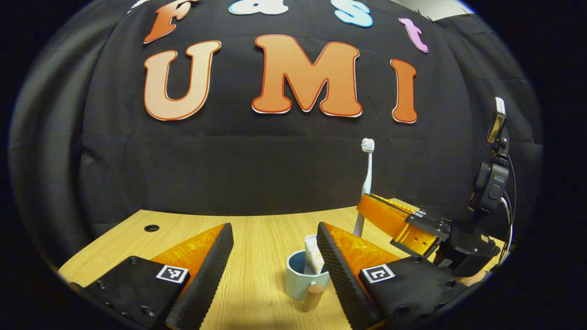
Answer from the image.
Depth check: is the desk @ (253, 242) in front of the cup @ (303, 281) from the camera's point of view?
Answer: no
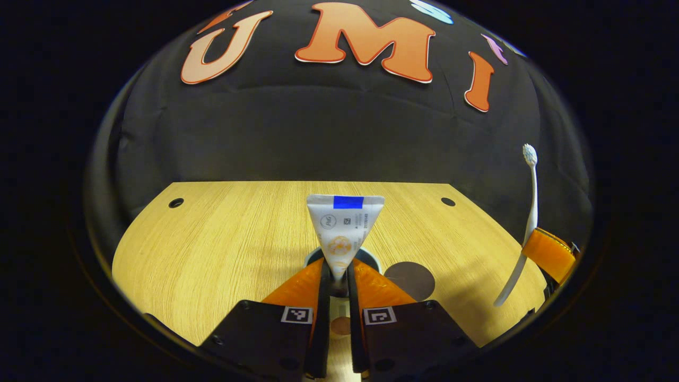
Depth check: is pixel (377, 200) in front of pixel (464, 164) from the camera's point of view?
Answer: yes
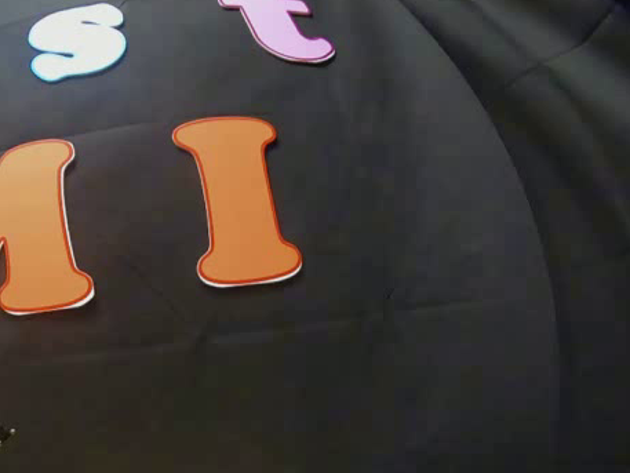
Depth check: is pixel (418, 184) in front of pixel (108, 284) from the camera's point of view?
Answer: no
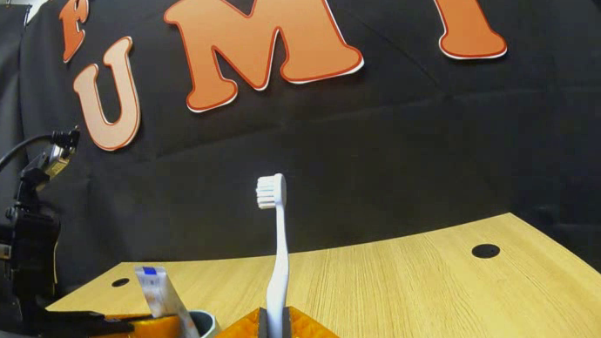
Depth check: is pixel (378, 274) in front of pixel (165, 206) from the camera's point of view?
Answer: yes
